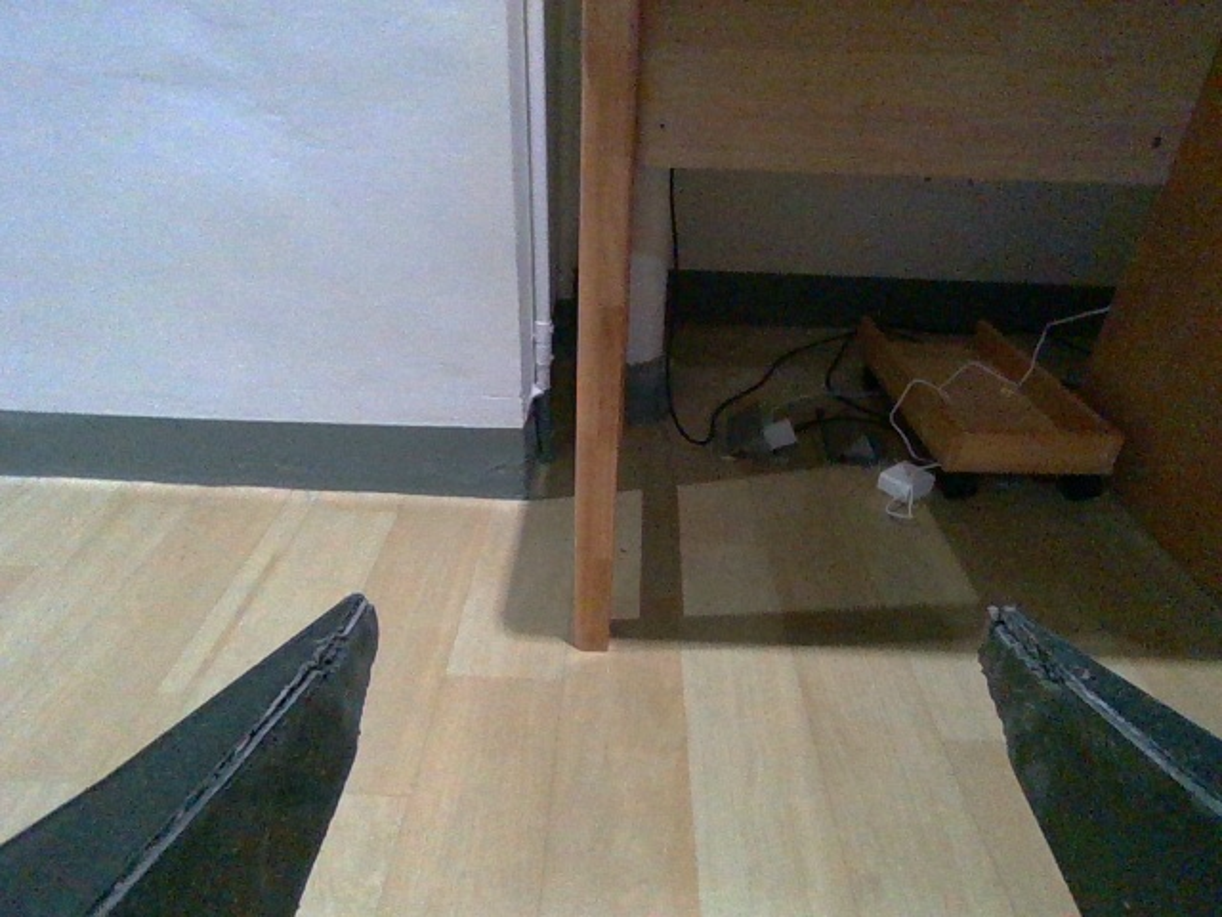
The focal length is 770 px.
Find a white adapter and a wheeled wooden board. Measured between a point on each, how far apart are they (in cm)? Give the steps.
White adapter: pixel (905, 482), depth ≈ 108.4 cm
Wheeled wooden board: pixel (986, 425), depth ≈ 108.8 cm
Offset in the image plane ≈ 14.3 cm
Depth offset = 108.8 - 108.4 = 0.4 cm
Total distance = √(offset in the image plane² + depth offset²) = √(14.3² + 0.4²) = 14.3 cm
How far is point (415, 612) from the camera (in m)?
0.869
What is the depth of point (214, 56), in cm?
78.3
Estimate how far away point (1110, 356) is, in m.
1.125
